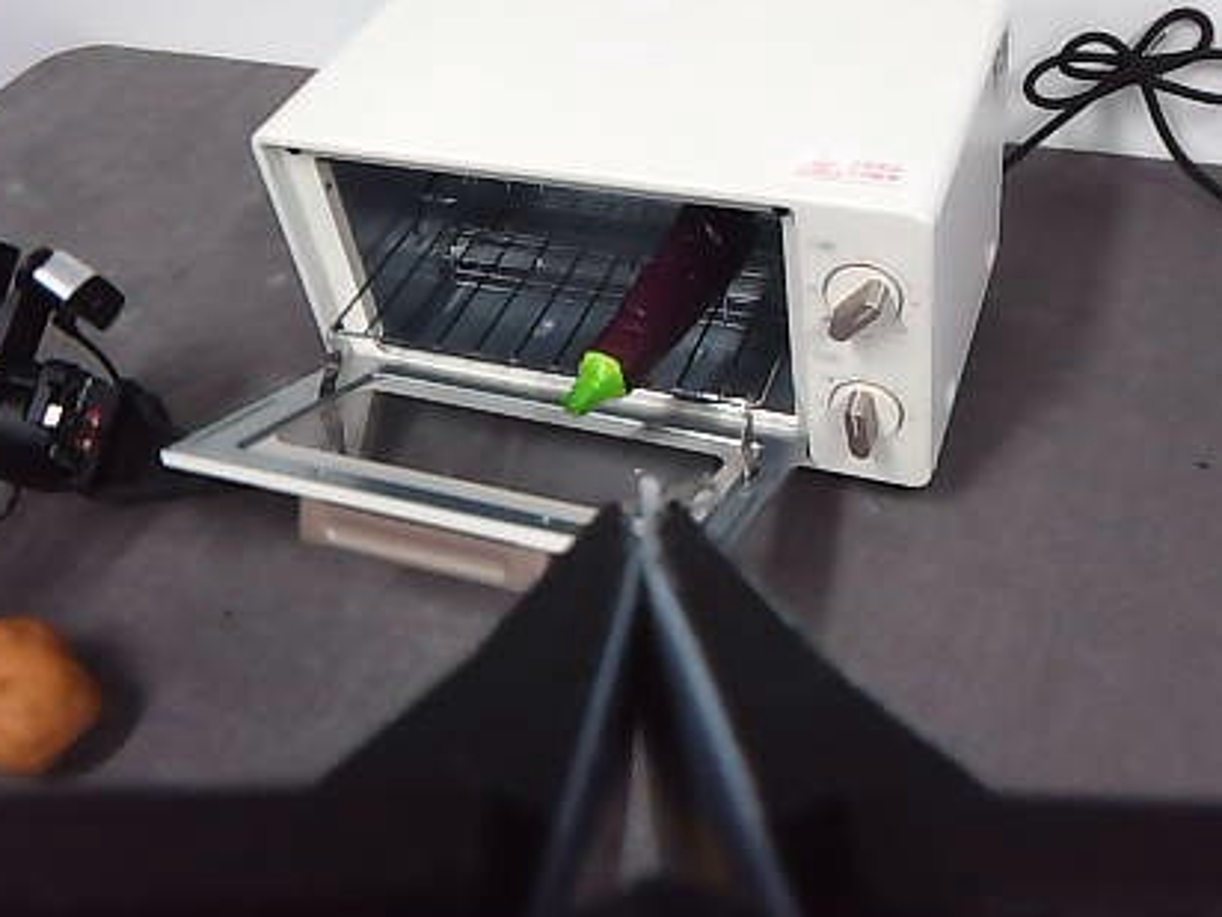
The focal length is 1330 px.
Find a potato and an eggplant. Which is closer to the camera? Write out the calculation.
Potato: pixel (13, 687), depth ≈ 61.9 cm
Eggplant: pixel (704, 247), depth ≈ 69.2 cm
Depths: 61.9 < 69.2
Answer: potato
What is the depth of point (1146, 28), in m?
0.90
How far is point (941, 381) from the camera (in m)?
0.68
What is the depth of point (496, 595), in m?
0.70
